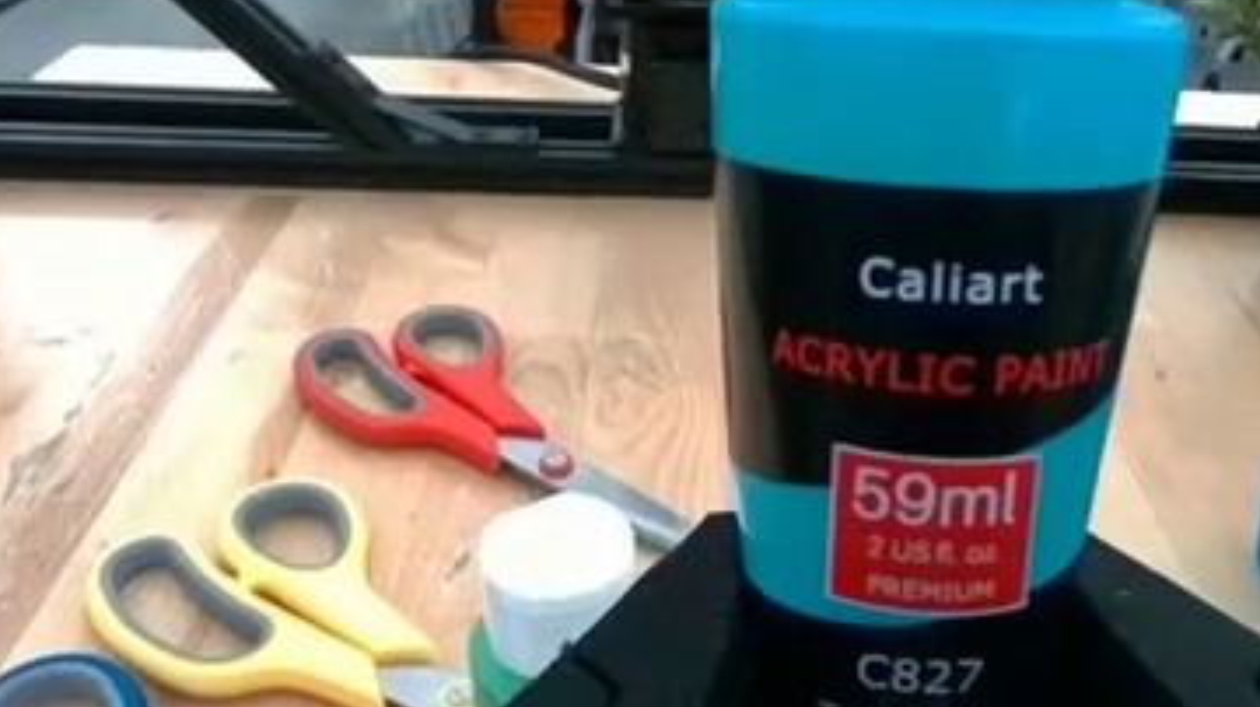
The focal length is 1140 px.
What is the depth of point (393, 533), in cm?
33.8
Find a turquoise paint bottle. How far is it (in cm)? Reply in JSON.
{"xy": [946, 61], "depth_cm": 6.7}
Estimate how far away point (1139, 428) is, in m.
0.409
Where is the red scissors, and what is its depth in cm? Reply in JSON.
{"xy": [456, 414], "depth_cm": 37.6}
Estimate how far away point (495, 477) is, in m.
0.364
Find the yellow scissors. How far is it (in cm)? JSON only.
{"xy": [330, 642], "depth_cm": 28.9}
